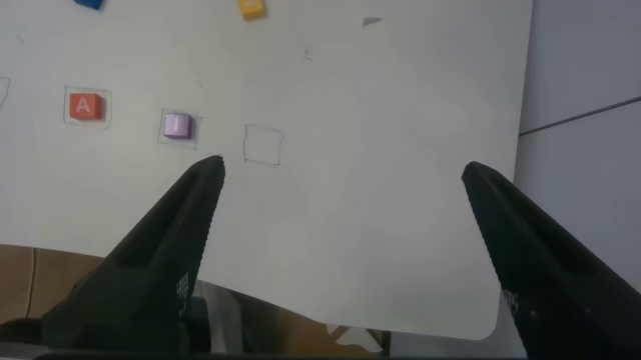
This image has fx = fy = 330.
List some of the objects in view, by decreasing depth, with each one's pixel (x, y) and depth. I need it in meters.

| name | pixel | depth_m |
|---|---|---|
| purple letter block | [176, 125] | 0.410 |
| red letter block | [82, 106] | 0.398 |

